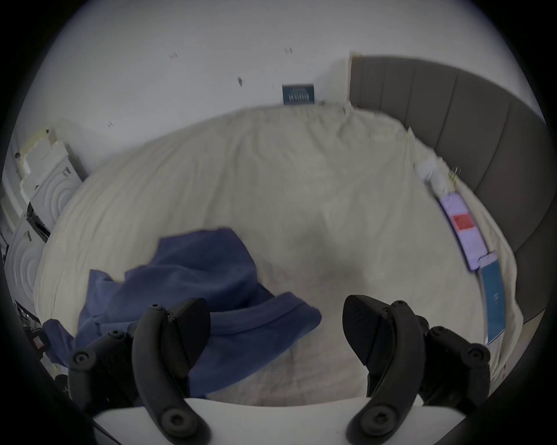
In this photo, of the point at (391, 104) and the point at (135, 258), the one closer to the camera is the point at (135, 258).
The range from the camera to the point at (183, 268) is 12.1 centimeters.
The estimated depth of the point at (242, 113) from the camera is 66.7 centimeters.
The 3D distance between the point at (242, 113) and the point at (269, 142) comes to 46.3 centimeters.
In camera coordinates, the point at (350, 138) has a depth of 35.4 centimeters.
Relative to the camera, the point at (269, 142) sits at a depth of 37.7 centimeters.
